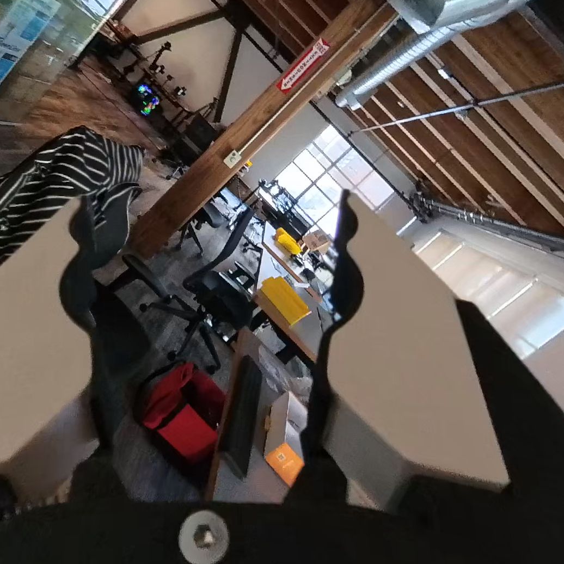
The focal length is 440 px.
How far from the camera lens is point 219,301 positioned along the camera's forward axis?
2.758m

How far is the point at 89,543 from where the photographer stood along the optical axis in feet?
0.166

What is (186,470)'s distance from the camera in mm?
2151

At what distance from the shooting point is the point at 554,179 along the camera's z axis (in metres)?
4.925

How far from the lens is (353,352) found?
8.2 cm

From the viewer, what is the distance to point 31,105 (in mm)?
3175

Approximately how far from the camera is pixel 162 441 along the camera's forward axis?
2.160 meters

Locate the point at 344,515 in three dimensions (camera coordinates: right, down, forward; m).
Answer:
(0.006, 0.027, 0.057)

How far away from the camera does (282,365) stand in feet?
6.739

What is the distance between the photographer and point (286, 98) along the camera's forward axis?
124.88 inches
